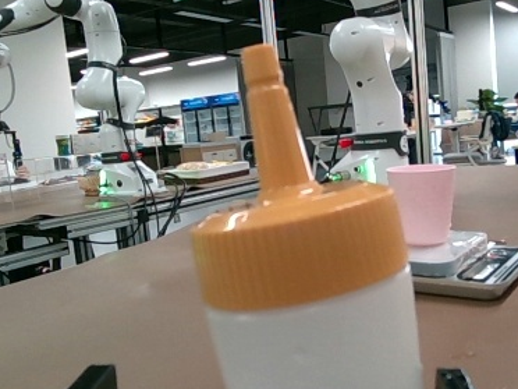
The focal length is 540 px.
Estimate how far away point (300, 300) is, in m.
0.12
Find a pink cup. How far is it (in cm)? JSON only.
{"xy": [425, 186], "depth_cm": 56.6}
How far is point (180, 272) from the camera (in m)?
0.71
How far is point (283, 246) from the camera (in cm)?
12.2
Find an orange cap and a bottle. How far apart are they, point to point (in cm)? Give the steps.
Orange cap: at (309, 243), depth ≈ 12.2 cm
Bottle: at (304, 273), depth ≈ 12.2 cm
Difference across the image ≈ 0.7 cm
Depth difference = 12.2 − 12.2 = 0.0 cm
Straight-line distance = √(difference across the image² + depth difference²) = √(0.7² + 0.0²) = 0.7 cm
